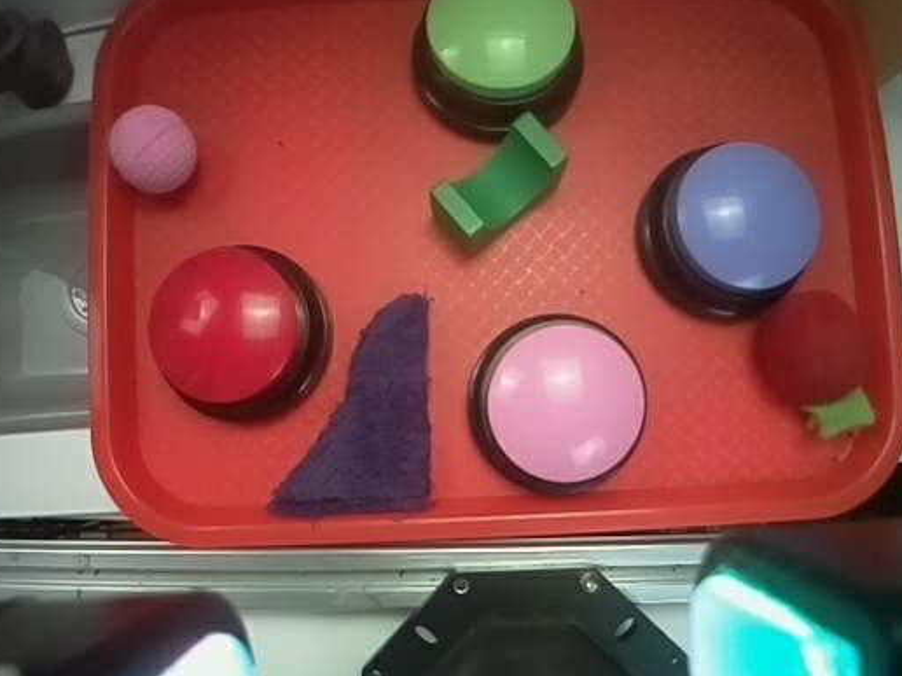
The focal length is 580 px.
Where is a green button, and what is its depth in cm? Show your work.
Pixel: (499, 44)
Edge pixels: (430, 45), (570, 45)
Apparent span = 570 - 430 = 140 px
Real span ≈ 6.5 cm
Depth = focal length * real span / apparent span = 580 * 6.5 / 140 = 26.9 cm
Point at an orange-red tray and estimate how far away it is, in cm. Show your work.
Pixel: (324, 154)
Edge pixels: (91, 269), (897, 269)
Apparent span = 897 - 91 = 806 px
Real span ≈ 40.8 cm
Depth = focal length * real span / apparent span = 580 * 40.8 / 806 = 29.4 cm
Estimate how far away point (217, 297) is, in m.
0.25
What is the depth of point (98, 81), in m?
0.28
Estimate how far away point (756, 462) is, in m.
0.29
